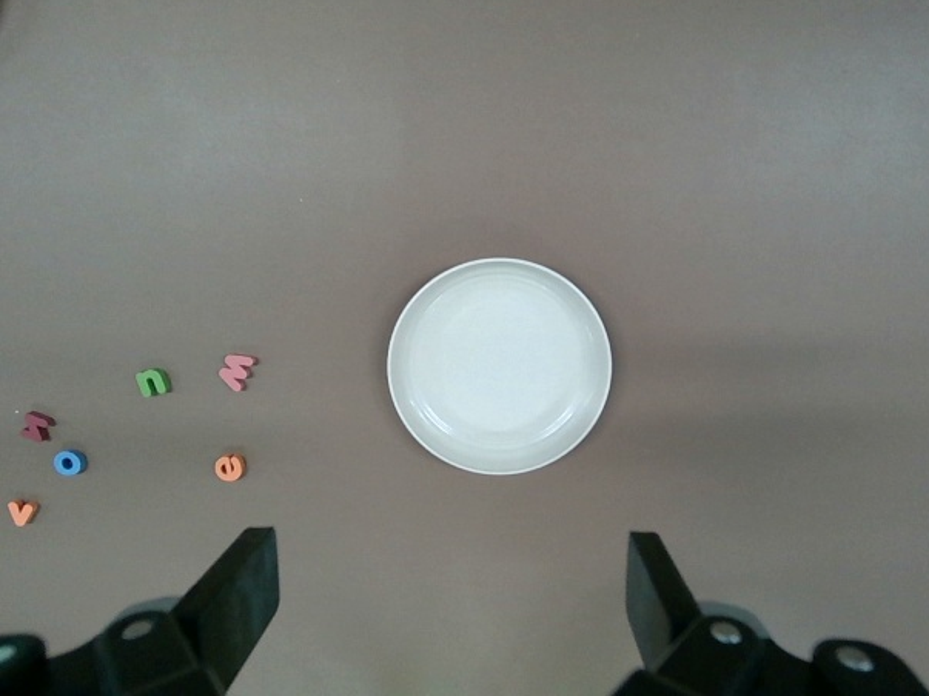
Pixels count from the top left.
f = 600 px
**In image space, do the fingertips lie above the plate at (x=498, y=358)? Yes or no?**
no

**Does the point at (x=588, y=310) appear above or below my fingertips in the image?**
above

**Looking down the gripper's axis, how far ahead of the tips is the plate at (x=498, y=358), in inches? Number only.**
15.1

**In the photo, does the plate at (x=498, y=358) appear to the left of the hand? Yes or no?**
no

